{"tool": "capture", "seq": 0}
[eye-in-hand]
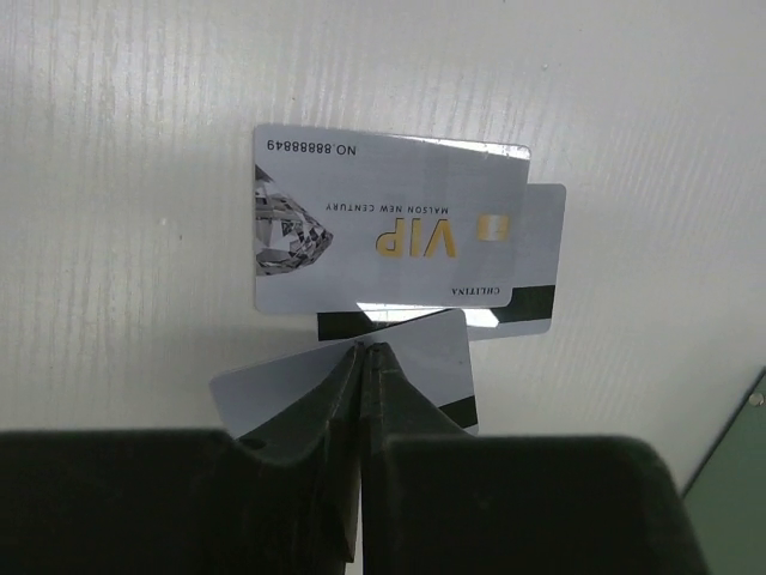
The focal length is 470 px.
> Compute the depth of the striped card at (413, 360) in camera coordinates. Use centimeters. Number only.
15.8
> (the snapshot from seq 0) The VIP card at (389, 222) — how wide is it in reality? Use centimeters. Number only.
5.1
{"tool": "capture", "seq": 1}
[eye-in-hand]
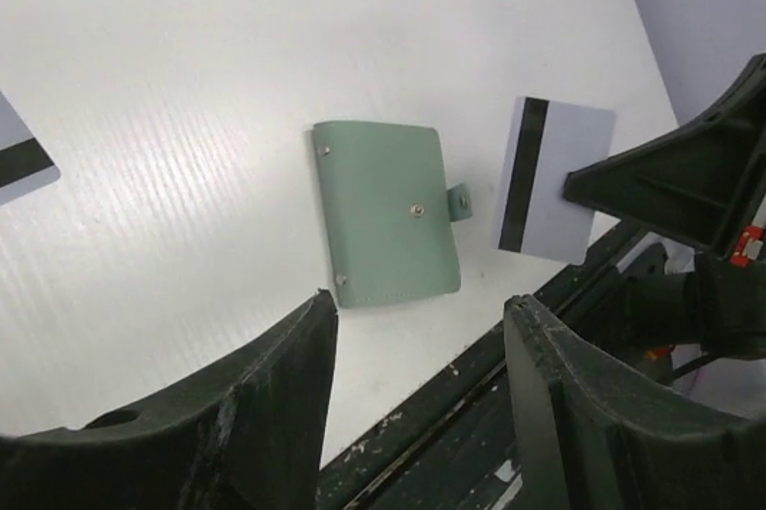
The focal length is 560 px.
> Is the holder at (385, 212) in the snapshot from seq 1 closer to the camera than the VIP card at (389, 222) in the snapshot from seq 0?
no
